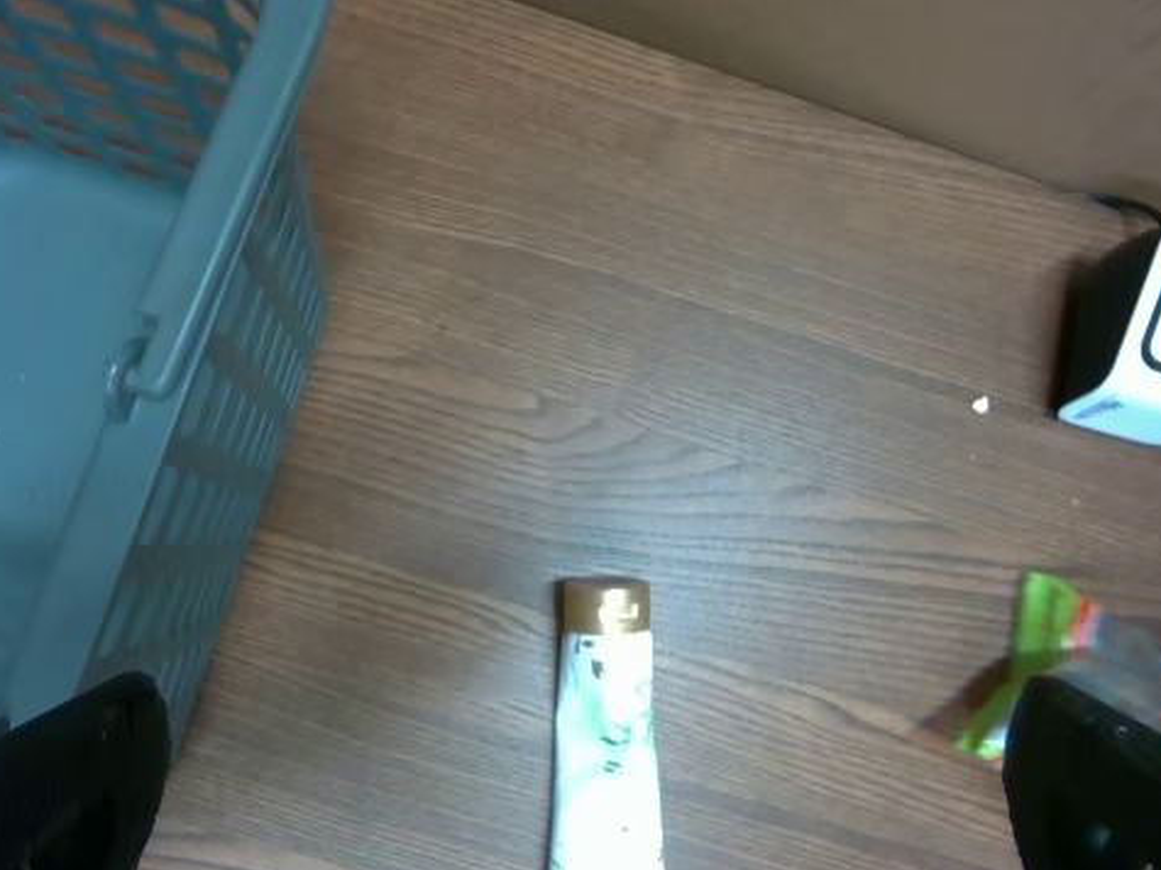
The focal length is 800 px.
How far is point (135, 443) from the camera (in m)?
0.214
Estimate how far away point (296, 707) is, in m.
0.437
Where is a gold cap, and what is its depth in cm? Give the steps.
Location: (602, 604)
Endpoints: (563, 606), (648, 606)
Size in the image = 648 - 563 = 85 px
Physical size: about 4.7 cm
Depth = focal length * physical size / size in the image = 800 * 4.7 / 85 = 44.2 cm
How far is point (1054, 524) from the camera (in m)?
0.513
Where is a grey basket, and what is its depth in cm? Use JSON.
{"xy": [59, 267], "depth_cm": 45.8}
